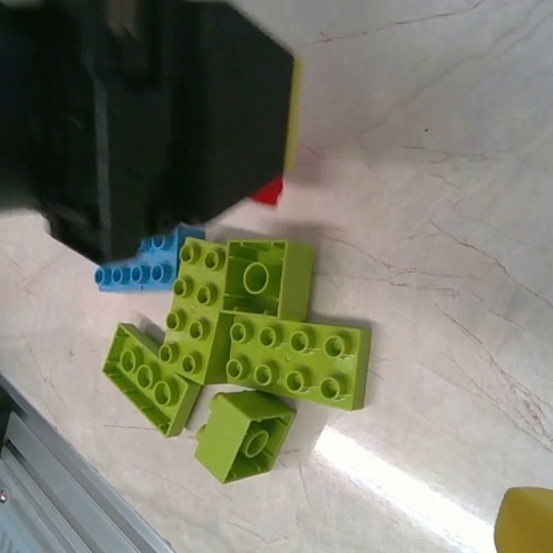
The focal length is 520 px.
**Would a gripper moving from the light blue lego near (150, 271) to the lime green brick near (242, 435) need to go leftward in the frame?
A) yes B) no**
B

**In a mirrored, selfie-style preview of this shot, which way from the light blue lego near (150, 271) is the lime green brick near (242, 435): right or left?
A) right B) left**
B

